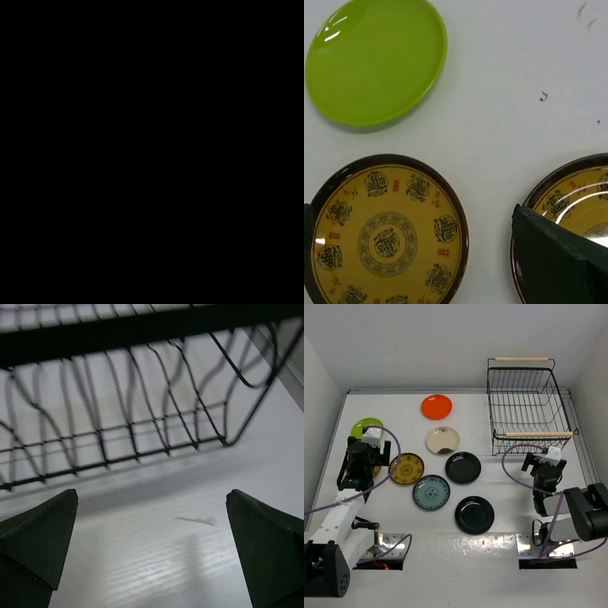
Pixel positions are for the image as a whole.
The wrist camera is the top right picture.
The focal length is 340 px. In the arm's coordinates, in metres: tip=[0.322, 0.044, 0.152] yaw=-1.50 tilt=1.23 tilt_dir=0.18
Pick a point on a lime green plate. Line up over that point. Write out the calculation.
Lime green plate: pixel (376, 55)
Going straight down, the gripper lands at: (465, 250)
Error right in the picture ≈ -0.082 m
Error up in the picture ≈ 0.197 m
Picture right, in the arm's axes = (cos(yaw), sin(yaw)) = (cos(-1.50), sin(-1.50)) = (0.071, -0.997)
Picture up, in the arm's axes = (-sin(yaw), cos(yaw)) = (0.997, 0.071)
Move = error right × picture right + error up × picture up = -0.082 × (0.071, -0.997) + 0.197 × (0.997, 0.071) = (0.191, 0.096) m
Goal = tip + move = (0.322, 0.044) + (0.191, 0.096) = (0.513, 0.140) m
Length of the move = √(0.191² + 0.096²) = 0.214 m
Lined up before the move (within 0.02 m)? 0.214 ≥ 0.02, so no
